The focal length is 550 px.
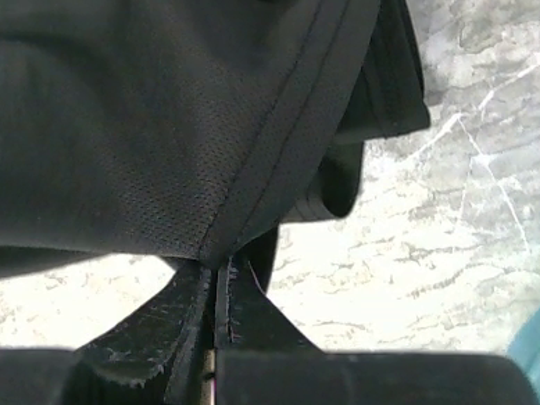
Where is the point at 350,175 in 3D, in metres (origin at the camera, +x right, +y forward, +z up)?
(0.034, 0.236, 0.012)

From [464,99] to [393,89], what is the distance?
0.03 meters

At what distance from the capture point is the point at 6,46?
0.23 meters

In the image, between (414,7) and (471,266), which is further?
(471,266)

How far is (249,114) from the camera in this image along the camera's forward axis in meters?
0.17

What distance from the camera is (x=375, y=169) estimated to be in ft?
0.80

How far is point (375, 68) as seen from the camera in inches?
8.25

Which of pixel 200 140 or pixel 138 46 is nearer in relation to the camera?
pixel 200 140

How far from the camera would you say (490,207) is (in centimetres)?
23.8

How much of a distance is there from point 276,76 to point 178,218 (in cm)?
5.6

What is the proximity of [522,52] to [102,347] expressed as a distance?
0.624ft

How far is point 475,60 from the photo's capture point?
0.694ft

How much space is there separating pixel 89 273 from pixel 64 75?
0.446ft

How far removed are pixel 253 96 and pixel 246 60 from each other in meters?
0.02

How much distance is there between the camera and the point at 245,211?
0.15m

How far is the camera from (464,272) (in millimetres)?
255

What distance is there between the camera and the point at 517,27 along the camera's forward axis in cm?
20.2

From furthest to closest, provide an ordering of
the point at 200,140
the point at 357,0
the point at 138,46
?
the point at 138,46 > the point at 357,0 > the point at 200,140

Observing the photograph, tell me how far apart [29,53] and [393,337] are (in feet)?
0.73

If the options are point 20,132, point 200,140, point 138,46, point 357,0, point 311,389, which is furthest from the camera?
point 20,132

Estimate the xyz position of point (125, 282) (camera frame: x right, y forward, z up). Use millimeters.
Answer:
(-85, 317, -47)

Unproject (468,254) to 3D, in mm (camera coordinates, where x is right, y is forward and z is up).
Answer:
(89, 251, -23)

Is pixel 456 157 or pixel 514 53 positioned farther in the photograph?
pixel 456 157
